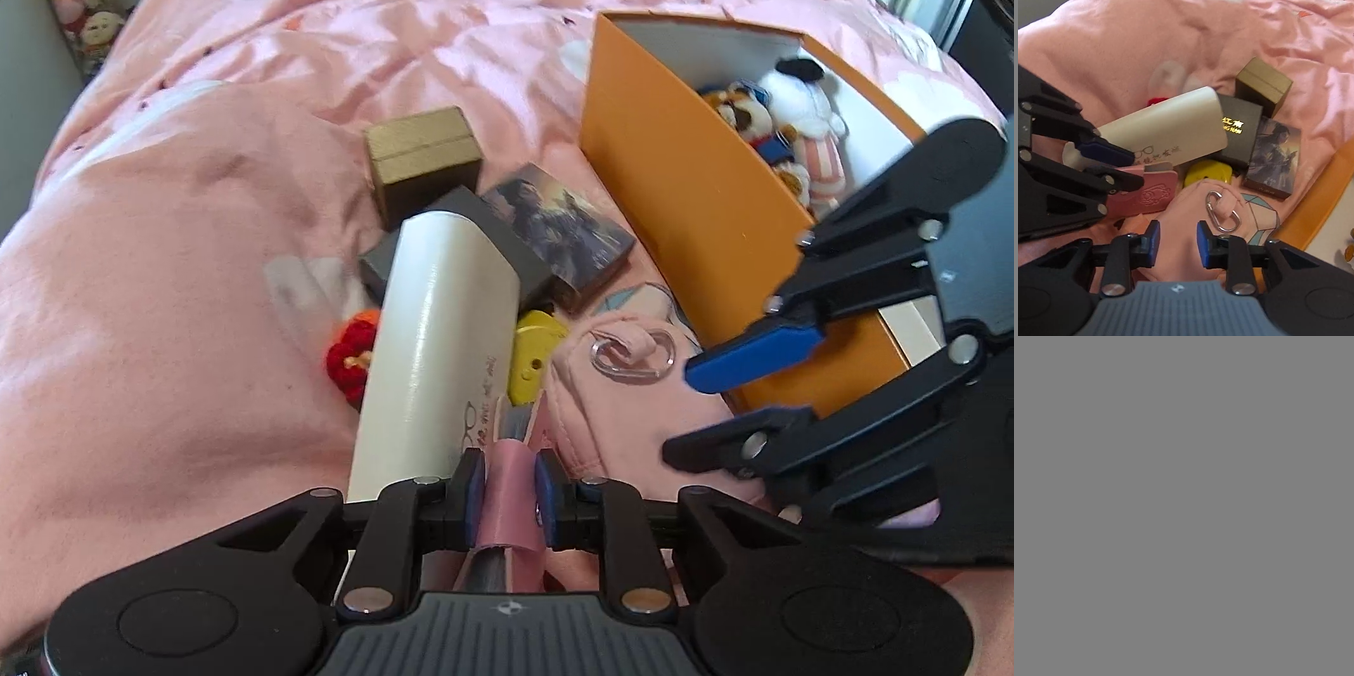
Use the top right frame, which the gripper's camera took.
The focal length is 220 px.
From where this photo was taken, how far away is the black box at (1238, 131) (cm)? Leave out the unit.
24.0
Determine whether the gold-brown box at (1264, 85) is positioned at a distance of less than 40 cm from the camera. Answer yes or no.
Yes.
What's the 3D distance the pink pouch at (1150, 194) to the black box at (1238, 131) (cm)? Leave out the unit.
11.8
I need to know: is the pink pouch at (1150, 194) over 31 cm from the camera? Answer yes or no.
No.
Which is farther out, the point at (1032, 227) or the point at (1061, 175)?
point at (1061, 175)
